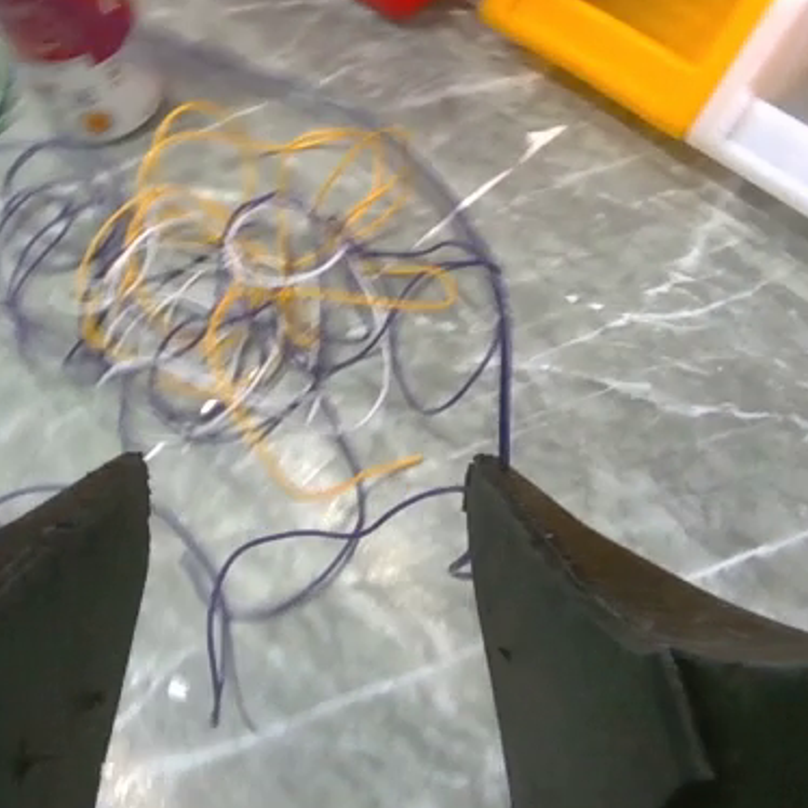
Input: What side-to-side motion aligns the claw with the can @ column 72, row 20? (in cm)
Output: The left-right offset of the can @ column 72, row 20 with respect to the end effector is 11.4 centimeters left.
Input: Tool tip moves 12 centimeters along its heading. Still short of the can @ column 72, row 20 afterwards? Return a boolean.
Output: True
